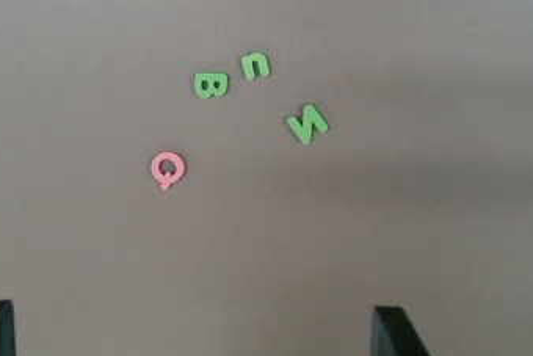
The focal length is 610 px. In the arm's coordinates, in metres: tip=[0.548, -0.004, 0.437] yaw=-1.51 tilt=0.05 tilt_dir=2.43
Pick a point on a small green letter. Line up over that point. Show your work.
Small green letter: pixel (212, 83)
Going straight down, the gripper lands at: (239, 111)
Offset right in the picture ≈ -0.025 m
Offset up in the picture ≈ 0.029 m
Picture right, in the arm's axes = (cos(yaw), sin(yaw)) = (cos(-1.51), sin(-1.51)) = (0.061, -0.998)
Picture up, in the arm's axes = (-sin(yaw), cos(yaw)) = (0.998, 0.061)
Move = offset right × picture right + offset up × picture up = -0.025 × (0.061, -0.998) + 0.029 × (0.998, 0.061) = (0.027, 0.027) m
Target = tip + move = (0.548, -0.004) + (0.027, 0.027) = (0.575, 0.023) m
Length of the move = √(0.027² + 0.027²) = 0.038 m
Lined up before the move (within 0.02 m)? 0.038 ≥ 0.02, so no
